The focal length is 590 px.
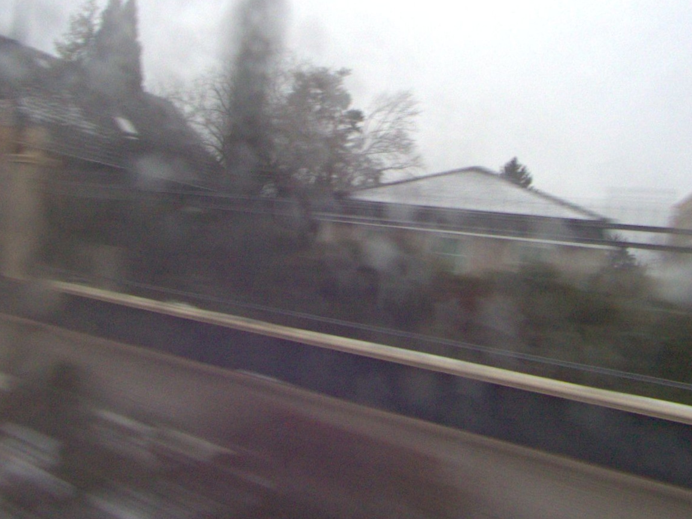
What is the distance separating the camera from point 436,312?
24.9ft

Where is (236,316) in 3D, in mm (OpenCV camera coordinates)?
(-1242, 613, 6575)

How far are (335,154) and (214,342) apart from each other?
45.0ft

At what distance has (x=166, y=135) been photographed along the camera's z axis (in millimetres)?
25938

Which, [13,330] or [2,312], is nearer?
[13,330]

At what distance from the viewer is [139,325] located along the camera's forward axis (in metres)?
7.11

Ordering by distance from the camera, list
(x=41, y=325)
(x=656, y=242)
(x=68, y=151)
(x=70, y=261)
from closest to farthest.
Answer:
(x=656, y=242), (x=41, y=325), (x=70, y=261), (x=68, y=151)

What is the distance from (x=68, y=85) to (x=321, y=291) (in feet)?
63.6

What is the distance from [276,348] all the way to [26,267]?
439 cm

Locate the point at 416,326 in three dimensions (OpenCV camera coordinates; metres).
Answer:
(0.88, 0.82, 7.62)

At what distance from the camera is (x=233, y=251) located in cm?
781

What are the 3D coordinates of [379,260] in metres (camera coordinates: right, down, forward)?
(0.45, 0.01, 8.11)

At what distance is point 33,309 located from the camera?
792 cm

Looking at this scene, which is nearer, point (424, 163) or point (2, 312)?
point (2, 312)

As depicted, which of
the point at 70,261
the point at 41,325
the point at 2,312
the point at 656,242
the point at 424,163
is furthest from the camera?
the point at 424,163

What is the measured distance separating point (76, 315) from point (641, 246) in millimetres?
6509

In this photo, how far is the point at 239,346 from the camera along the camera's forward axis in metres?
6.43

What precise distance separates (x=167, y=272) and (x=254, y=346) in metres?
6.16

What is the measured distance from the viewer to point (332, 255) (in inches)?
333

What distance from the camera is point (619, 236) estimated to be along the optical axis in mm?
5027

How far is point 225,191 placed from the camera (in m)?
7.86

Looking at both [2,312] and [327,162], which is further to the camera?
[327,162]

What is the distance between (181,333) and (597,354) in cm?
492
